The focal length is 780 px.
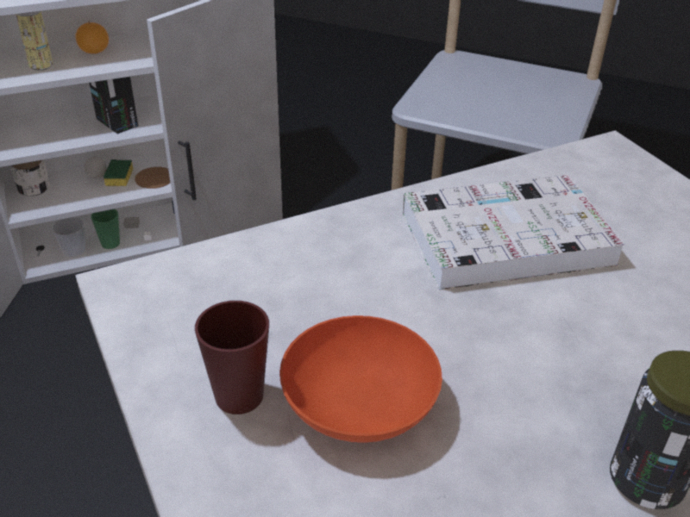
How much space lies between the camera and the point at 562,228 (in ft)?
3.313

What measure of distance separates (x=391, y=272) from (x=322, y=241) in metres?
0.109

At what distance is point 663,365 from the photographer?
66.8 centimetres

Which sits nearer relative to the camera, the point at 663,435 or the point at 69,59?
the point at 663,435

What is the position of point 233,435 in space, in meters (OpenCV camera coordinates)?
(-0.112, 0.178, 0.784)

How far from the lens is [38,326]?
6.270ft

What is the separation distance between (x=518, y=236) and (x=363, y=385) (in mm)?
306

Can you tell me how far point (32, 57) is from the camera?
1765mm

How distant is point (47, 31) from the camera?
1.883 m

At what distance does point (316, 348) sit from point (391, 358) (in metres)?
0.083

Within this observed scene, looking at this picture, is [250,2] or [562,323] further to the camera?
[250,2]

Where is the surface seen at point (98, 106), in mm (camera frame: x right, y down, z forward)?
(-608, -376, 1928)

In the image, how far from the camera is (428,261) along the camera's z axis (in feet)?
3.281

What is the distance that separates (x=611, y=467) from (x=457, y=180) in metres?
0.526

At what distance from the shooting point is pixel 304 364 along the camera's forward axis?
0.834m

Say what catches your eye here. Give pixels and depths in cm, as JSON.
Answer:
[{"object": "bowl", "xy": [360, 377], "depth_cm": 84.2}, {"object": "cup", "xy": [239, 365], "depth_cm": 74.9}, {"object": "book", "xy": [509, 231], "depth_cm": 100.3}]

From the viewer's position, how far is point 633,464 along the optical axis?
70.5 centimetres

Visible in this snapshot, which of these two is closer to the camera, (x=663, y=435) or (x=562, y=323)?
(x=663, y=435)
